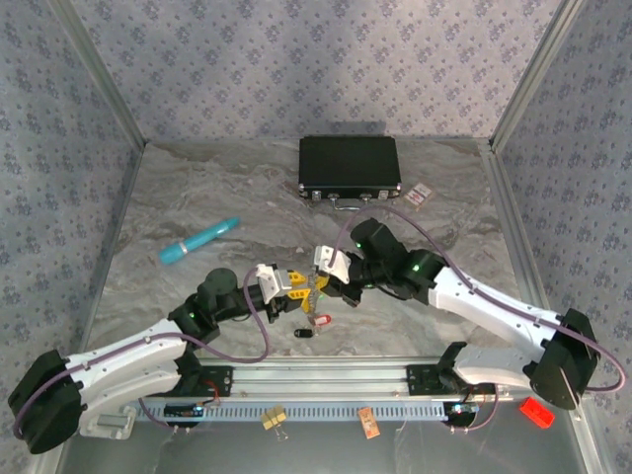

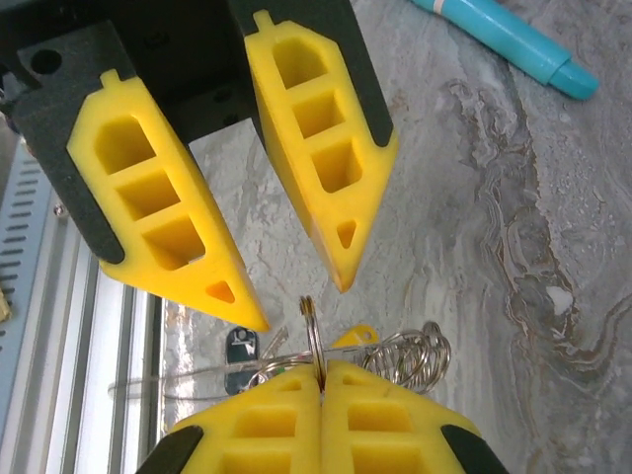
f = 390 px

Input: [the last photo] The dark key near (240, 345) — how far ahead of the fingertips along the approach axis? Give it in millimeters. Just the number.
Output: 143
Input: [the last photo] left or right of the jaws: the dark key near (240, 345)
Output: left
